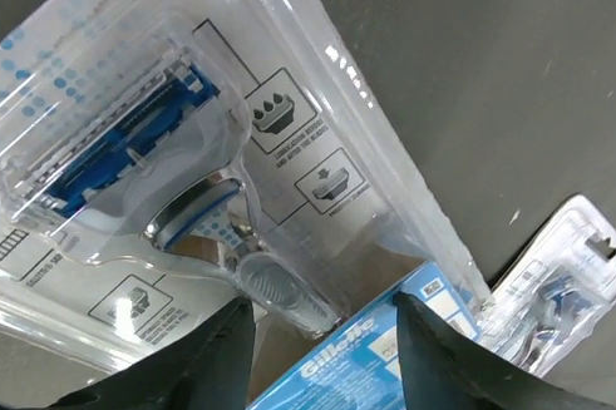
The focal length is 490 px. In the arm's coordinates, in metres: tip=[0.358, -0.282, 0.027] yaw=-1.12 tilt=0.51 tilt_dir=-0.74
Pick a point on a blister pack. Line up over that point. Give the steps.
Blister pack: pixel (171, 143)
Going straight down, the gripper lands at: (321, 304)
Offset right in the picture ≈ -0.033 m
Offset up in the picture ≈ 0.063 m
Picture right, in the arm's axes = (cos(yaw), sin(yaw)) = (cos(-1.12), sin(-1.12)) = (0.436, -0.900)
Picture up, in the arm's axes = (-sin(yaw), cos(yaw)) = (0.900, 0.436)
Move = offset right × picture right + offset up × picture up = -0.033 × (0.436, -0.900) + 0.063 × (0.900, 0.436) = (0.042, 0.057) m
New position = tip + move = (0.358, -0.282) + (0.042, 0.057) = (0.400, -0.225) m
Length of the move = √(0.042² + 0.057²) = 0.071 m
Lined up before the move (within 0.02 m)? 0.071 ≥ 0.02, so no
